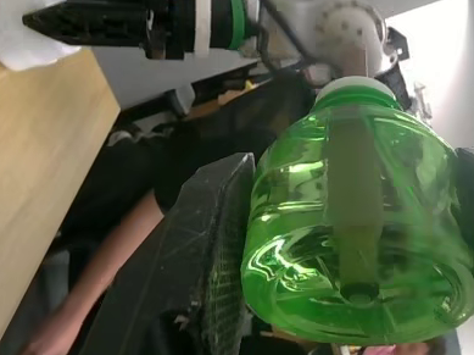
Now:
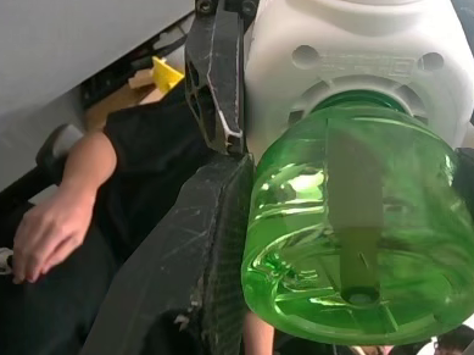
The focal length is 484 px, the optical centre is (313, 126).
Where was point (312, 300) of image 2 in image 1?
moved
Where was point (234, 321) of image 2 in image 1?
on the gripper
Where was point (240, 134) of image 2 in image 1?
moved
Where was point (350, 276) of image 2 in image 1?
on the gripper
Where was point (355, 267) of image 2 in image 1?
on the gripper
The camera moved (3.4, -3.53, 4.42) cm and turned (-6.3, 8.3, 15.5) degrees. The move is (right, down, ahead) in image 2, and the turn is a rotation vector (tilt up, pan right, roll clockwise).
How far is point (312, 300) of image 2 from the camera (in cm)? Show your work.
Match in image 1: it moved, so can't triangulate
Depth by eye ≈ 8.9 cm
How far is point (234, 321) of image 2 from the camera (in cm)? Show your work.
Match in image 1: it moves with the camera, so can't triangulate
Depth by eye ≈ 7.7 cm
